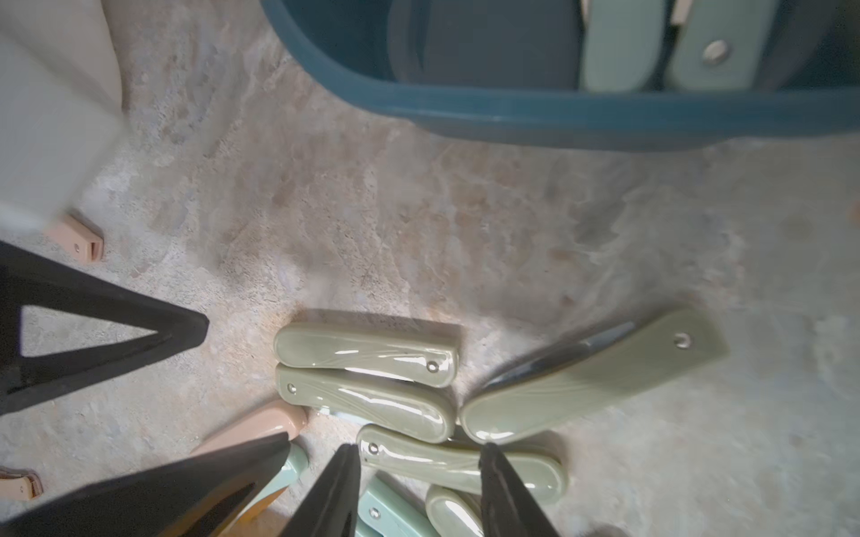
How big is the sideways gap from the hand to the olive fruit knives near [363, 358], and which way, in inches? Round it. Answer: Maybe 1 in to the left.
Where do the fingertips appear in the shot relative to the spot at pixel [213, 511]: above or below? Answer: In the shot, the fingertips are above the spot at pixel [213, 511].
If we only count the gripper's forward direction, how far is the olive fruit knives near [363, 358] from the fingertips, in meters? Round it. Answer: Still 0.06 m.
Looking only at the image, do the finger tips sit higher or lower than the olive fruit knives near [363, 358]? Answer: In the image, the finger tips appear lower than the olive fruit knives near [363, 358].
